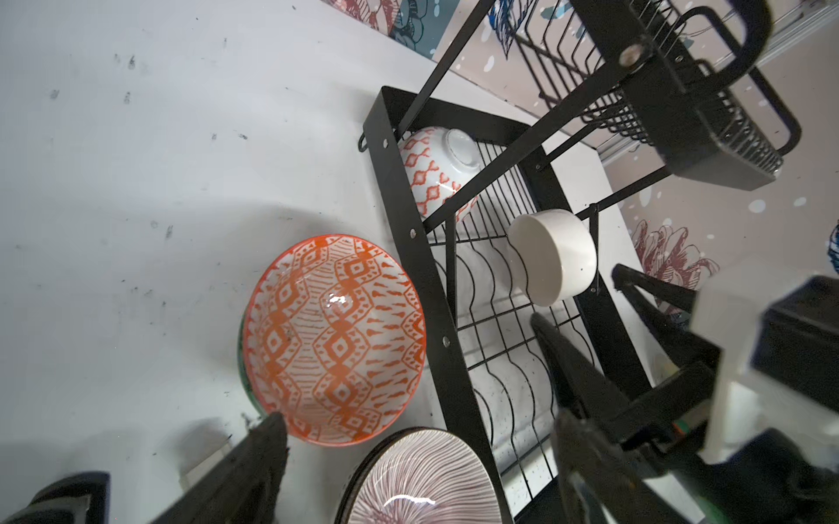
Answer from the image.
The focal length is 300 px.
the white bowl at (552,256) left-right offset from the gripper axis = right: 6.0 in
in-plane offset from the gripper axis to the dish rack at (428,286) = right: 0.5 in / down: 2.1 in
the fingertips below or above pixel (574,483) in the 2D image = above
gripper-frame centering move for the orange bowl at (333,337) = left: 2.4 in / down: 2.5 in
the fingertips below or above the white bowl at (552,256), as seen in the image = below
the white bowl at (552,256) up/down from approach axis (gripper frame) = down: 2.4 in
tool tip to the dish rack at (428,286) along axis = 6.5 in
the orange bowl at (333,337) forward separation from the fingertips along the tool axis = 4.4 in
